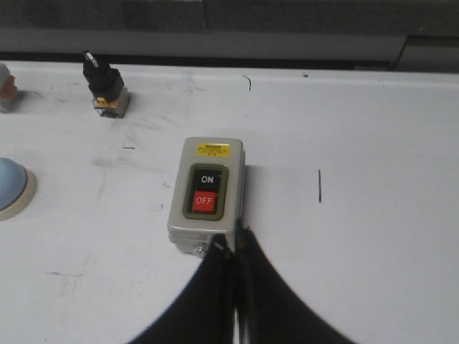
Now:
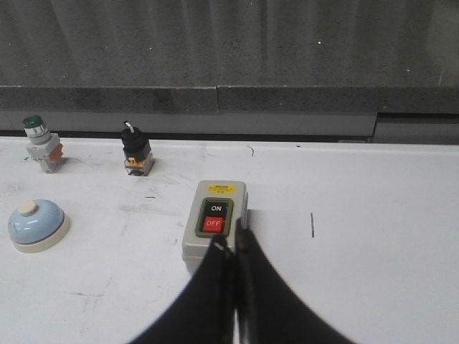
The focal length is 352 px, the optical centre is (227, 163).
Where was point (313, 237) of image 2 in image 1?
[319, 202]
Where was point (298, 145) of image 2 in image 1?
[306, 75]
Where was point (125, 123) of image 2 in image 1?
[86, 54]
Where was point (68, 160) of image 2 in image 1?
[26, 94]
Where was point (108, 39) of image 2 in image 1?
out of view
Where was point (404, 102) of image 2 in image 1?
[447, 22]
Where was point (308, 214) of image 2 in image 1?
[315, 171]
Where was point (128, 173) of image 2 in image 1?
[100, 115]
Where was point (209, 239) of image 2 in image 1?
[199, 223]
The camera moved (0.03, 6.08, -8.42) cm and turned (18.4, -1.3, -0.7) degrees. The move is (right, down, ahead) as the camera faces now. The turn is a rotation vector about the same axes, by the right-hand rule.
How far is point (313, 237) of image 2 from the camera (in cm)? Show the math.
Same point in image 1: (319, 202)
Lens distortion: small
Corrected for the turn = (319, 202) rotated by (-18.4, 1.3, 0.7) degrees = (336, 327)
Disparity in y = 327 - 237 = 90 px
Pixels from centre = 327 - 163 = 164 px
Depth = (focal length * move down - pixels from centre * move ahead) / disparity = (352 * 6.08 - 164 * (-8.42)) / 90 = (2140.16 - (-1380.88)) / 90 = 3521.04 / 90 = 39.1 cm
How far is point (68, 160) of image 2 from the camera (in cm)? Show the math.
Same point in image 1: (26, 94)
Lens distortion: small
Corrected for the turn = (26, 94) rotated by (-18.4, 1.3, 0.7) degrees = (39, 206)
Disparity in y = 206 - 160 = 46 px
Pixels from centre = 206 - 163 = 43 px
Depth = (focal length * move down - pixels from centre * move ahead) / disparity = (352 * 6.08 - 43 * (-8.42)) / 46 = (2140.16 - (-362.06)) / 46 = 2502.22 / 46 = 54.4 cm
